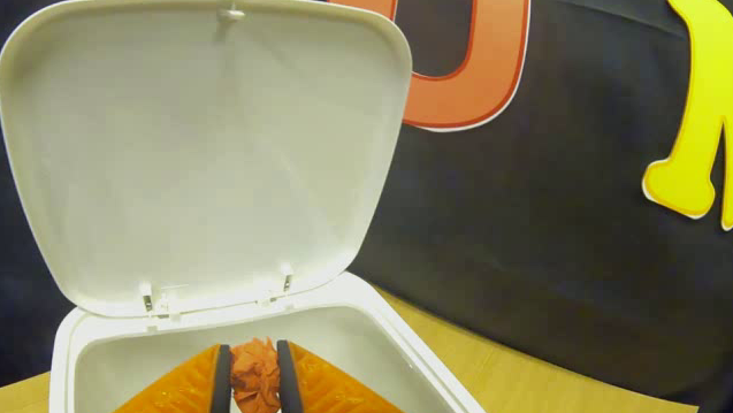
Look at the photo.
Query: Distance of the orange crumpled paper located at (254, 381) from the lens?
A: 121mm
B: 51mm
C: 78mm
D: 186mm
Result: A
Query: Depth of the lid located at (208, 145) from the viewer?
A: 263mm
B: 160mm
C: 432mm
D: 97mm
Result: B
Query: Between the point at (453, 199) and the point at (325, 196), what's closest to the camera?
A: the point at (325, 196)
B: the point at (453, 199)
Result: A
